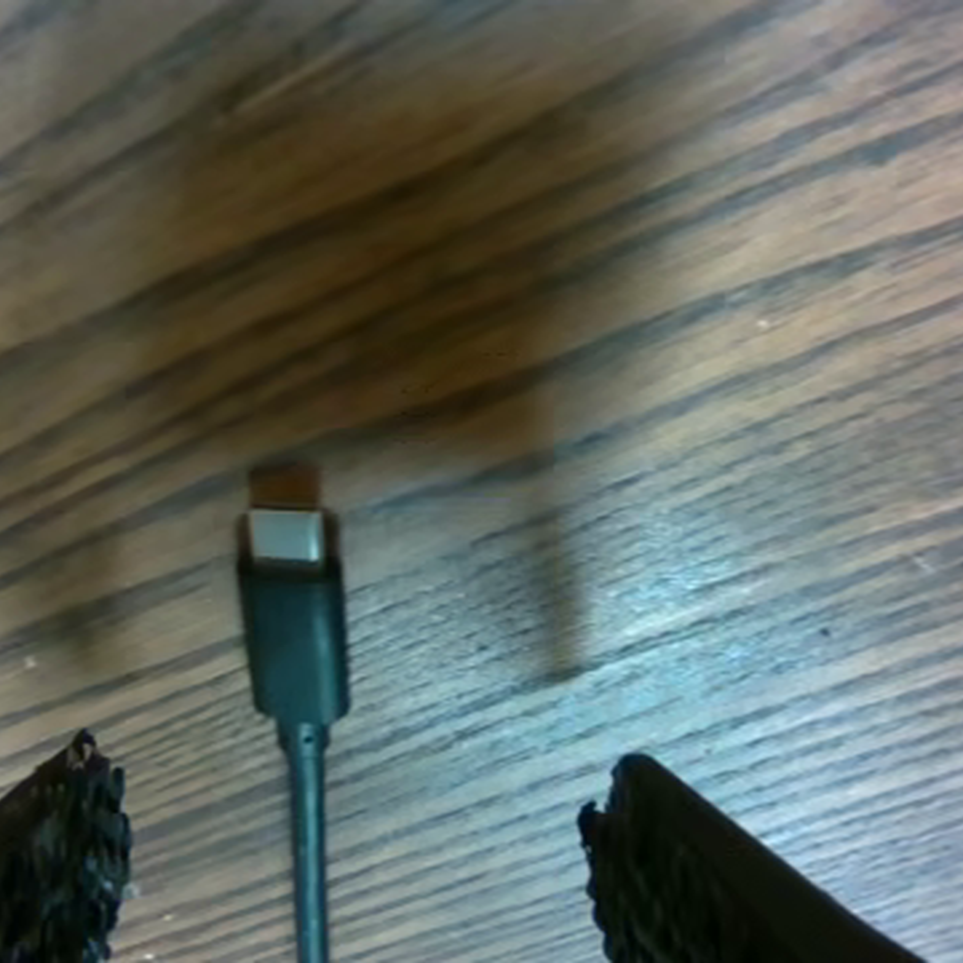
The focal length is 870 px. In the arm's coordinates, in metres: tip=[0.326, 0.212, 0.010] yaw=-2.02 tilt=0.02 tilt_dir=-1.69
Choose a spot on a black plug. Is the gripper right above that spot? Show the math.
Black plug: pixel (290, 565)
Where the gripper would land: (371, 699)
Offset right in the picture ≈ -0.009 m
Offset up in the picture ≈ 0.021 m
Picture right, in the arm's axes = (cos(yaw), sin(yaw)) = (cos(-2.02), sin(-2.02)) = (-0.434, -0.901)
Picture up, in the arm's axes = (-sin(yaw), cos(yaw)) = (0.901, -0.434)
Move = offset right × picture right + offset up × picture up = -0.009 × (-0.434, -0.901) + 0.021 × (0.901, -0.434) = (0.023, -0.001) m
Goal = tip + move = (0.326, 0.212) + (0.023, -0.001) = (0.349, 0.211) m
Distance to move = √(0.023² + (-0.001)²) = 0.023 m
Lined up (within 0.02 m)? 0.023 ≥ 0.02, so no
